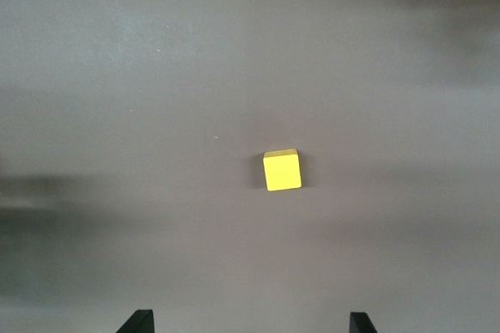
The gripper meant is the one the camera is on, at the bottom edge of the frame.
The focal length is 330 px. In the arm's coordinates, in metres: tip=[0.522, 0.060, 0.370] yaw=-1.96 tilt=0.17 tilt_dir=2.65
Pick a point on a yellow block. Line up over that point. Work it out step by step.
Yellow block: pixel (281, 164)
Where the gripper would land: (270, 177)
Offset right in the picture ≈ 0.015 m
Offset up in the picture ≈ 0.018 m
Picture right, in the arm's axes = (cos(yaw), sin(yaw)) = (cos(-1.96), sin(-1.96)) = (-0.379, -0.925)
Picture up, in the arm's axes = (-sin(yaw), cos(yaw)) = (0.925, -0.379)
Move = offset right · picture right + offset up · picture up = 0.015 · (-0.379, -0.925) + 0.018 · (0.925, -0.379) = (0.011, -0.021) m
New position = tip + move = (0.522, 0.060) + (0.011, -0.021) = (0.533, 0.039) m
Length of the move = √(0.011² + (-0.021)²) = 0.024 m
Lined up already (within 0.02 m)? 0.024 ≥ 0.02, so no
